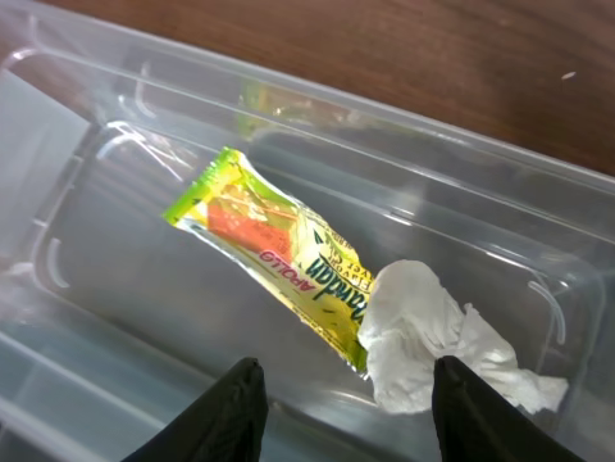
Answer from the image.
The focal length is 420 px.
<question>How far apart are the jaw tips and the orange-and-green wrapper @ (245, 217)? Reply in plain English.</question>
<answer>5.3 inches, roughly.</answer>
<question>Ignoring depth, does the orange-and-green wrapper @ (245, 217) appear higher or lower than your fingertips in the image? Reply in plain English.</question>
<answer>In the image, the orange-and-green wrapper @ (245, 217) appears higher than the fingertips.</answer>
